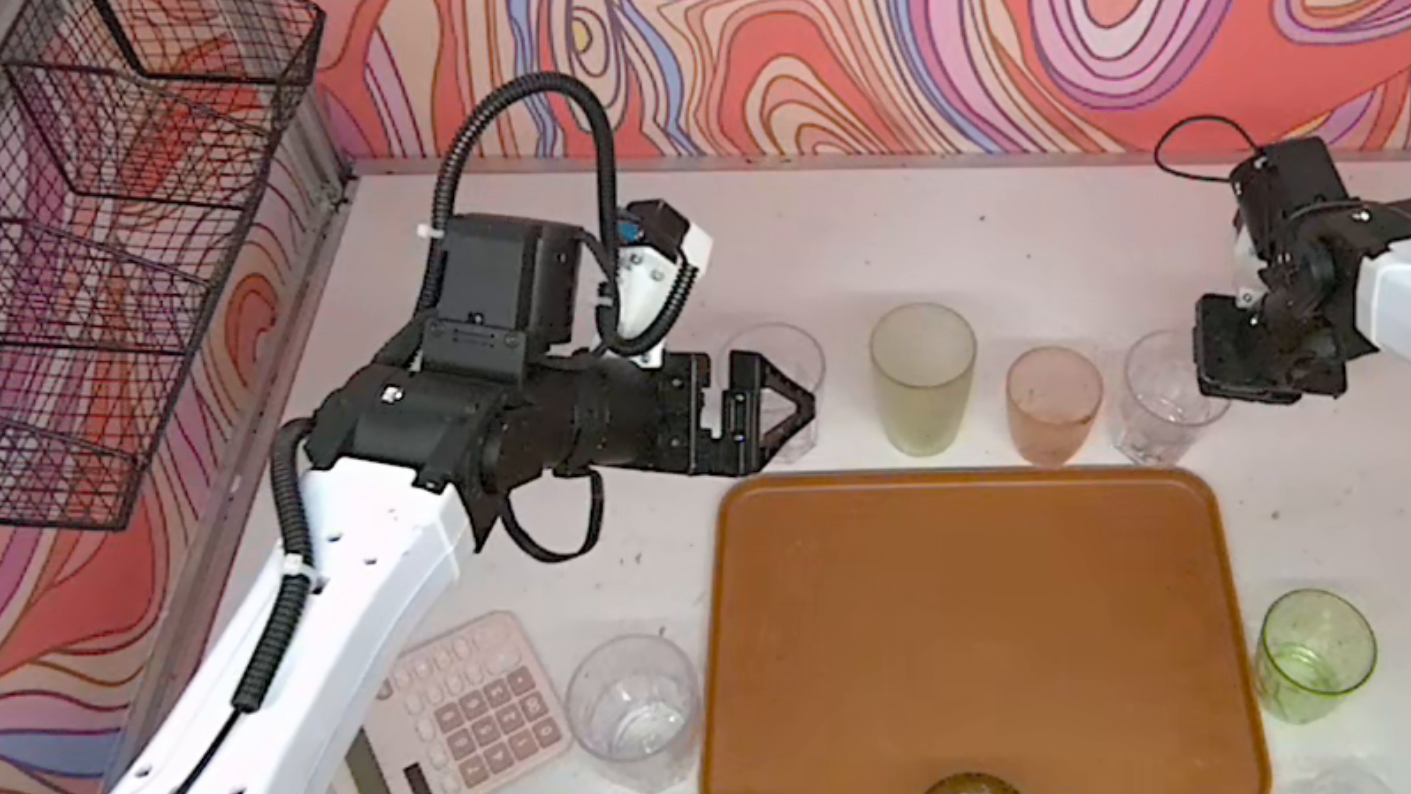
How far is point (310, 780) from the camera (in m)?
0.461
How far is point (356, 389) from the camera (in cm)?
55.6
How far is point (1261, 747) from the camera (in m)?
0.872
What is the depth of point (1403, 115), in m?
1.246
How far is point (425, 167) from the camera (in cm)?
126.6
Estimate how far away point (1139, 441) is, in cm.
100.1
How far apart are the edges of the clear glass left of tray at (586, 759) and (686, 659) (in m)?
0.097
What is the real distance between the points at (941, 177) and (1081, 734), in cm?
56.2
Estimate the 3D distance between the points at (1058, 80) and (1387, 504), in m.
0.477
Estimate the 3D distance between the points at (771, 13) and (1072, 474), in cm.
47.6
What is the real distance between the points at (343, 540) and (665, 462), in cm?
20.8
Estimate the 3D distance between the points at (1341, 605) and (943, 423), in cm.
31.4
